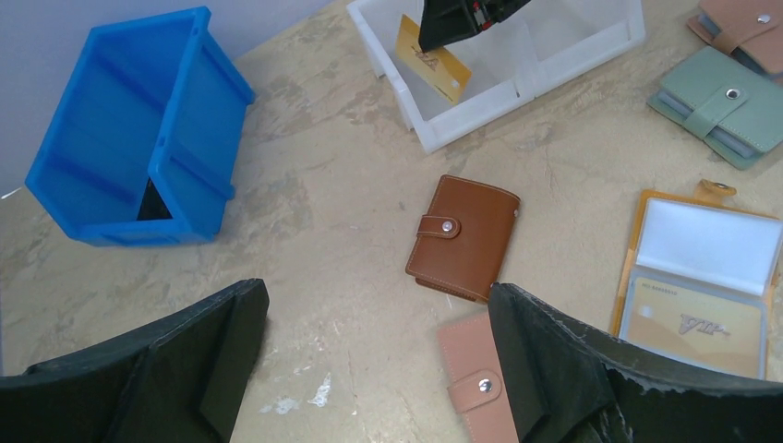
Wiping the photo from its left edge toward its right edge, which gets reached sooner, the green wallet located at (716, 97) or the card located at (436, 65)?

the card

In a mirror-image copy of the picture, is the card located at (436, 65) farther right than the green wallet located at (716, 97)?

yes

